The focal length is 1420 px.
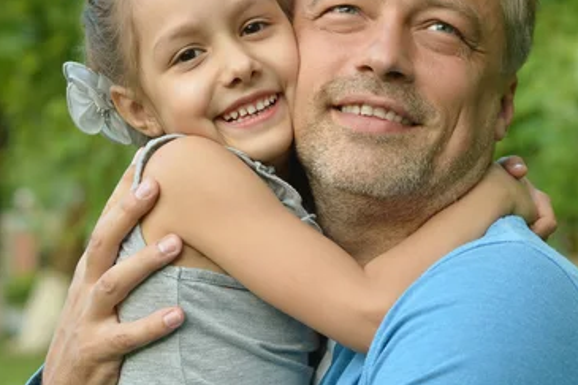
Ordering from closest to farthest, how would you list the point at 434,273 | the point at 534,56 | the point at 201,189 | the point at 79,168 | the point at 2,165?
the point at 434,273 → the point at 201,189 → the point at 534,56 → the point at 79,168 → the point at 2,165

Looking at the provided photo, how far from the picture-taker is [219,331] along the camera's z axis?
8.59 feet

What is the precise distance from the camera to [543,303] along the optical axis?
2.11m

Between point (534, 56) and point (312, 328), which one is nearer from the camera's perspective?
point (312, 328)

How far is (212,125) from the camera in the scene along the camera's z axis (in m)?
2.92

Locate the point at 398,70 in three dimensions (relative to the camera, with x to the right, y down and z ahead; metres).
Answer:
(0.20, -0.23, 2.64)

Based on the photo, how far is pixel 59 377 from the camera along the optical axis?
2911 mm

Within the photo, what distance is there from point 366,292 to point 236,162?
1.30 feet

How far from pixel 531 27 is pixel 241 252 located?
31.8 inches

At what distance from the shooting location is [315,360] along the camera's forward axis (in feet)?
9.28

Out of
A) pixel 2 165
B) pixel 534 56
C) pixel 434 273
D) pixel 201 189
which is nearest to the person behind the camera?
pixel 434 273

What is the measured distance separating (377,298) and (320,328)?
0.12 m

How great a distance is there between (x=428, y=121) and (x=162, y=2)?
0.63m

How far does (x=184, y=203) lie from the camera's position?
8.71 ft

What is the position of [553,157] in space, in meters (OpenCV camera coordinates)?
(2.13, -0.28, 11.39)

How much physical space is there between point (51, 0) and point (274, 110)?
12.1 m

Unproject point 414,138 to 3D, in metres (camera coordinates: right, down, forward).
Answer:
(0.24, -0.10, 2.69)

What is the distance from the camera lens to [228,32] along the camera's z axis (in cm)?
294

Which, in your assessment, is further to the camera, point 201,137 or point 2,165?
point 2,165

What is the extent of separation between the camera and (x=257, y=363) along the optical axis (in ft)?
8.67

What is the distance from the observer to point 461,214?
2.65 m

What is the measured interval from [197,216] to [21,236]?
137ft

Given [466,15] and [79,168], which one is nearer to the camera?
[466,15]
